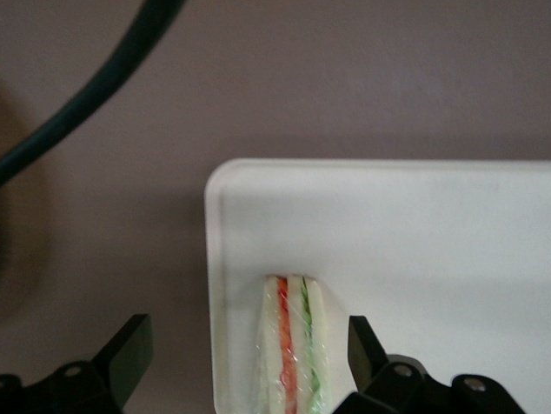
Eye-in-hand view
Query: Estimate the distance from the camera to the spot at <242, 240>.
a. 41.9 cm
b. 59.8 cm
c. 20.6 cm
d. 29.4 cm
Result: d
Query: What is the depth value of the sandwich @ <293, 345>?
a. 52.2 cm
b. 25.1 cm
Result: b
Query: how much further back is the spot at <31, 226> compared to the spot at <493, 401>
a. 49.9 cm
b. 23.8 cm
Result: b
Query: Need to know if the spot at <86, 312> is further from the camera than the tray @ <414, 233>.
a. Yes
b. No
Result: a
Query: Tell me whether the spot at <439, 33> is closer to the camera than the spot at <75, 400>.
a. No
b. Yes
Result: a
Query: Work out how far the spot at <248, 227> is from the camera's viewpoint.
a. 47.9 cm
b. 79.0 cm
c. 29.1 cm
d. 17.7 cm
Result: c
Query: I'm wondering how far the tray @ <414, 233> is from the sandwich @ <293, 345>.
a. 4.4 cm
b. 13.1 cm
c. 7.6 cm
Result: b
